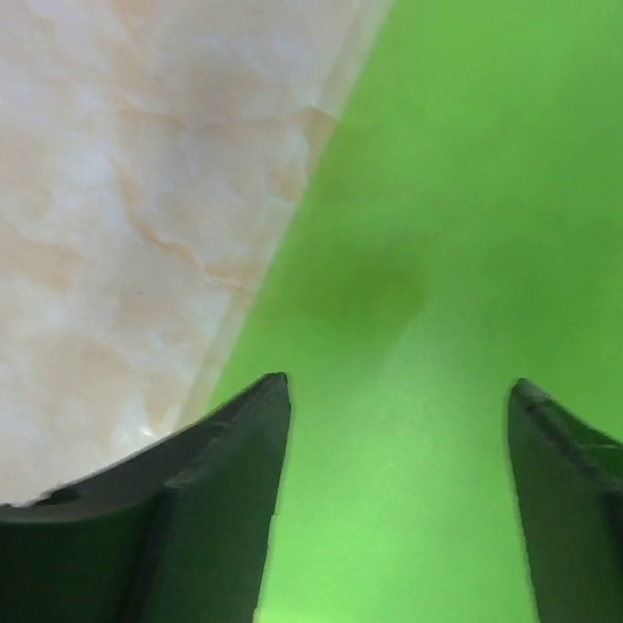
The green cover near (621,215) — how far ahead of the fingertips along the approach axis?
0.085 m
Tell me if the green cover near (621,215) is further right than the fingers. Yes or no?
yes
